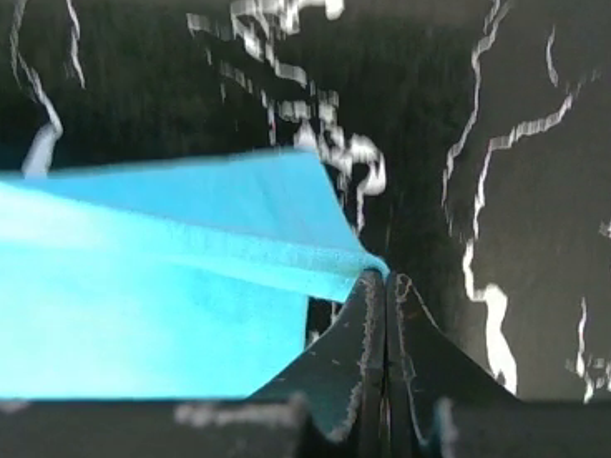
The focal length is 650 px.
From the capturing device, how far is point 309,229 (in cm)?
20.4

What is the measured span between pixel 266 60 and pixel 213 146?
0.031 m

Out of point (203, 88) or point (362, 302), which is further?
point (203, 88)

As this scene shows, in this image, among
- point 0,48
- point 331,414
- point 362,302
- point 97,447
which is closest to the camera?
point 97,447

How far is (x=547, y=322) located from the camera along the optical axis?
0.212 metres

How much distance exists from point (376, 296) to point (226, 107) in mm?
98

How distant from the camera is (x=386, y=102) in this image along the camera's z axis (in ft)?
0.672

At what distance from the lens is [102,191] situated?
0.664 ft

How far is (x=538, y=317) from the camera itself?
0.212 meters

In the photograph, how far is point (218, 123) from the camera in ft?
0.667

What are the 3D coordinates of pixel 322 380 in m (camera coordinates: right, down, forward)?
(0.003, 0.020, 0.088)

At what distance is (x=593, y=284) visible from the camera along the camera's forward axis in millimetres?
212

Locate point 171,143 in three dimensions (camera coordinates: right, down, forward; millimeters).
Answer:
(-40, -26, 203)

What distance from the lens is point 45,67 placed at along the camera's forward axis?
0.658ft

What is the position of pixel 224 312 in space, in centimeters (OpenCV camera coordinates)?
(-2.5, 2.6, 20.9)

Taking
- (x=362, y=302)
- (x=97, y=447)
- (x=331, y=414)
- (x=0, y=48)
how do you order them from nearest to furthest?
(x=97, y=447) < (x=331, y=414) < (x=362, y=302) < (x=0, y=48)

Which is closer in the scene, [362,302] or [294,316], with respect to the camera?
[362,302]

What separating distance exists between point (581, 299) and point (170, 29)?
0.523 ft

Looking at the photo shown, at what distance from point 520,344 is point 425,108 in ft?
0.278

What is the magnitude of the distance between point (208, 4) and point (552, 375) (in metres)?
0.164

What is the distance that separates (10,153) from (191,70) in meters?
0.058

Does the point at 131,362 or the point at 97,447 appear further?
the point at 131,362

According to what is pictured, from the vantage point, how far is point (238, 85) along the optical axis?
0.203 metres
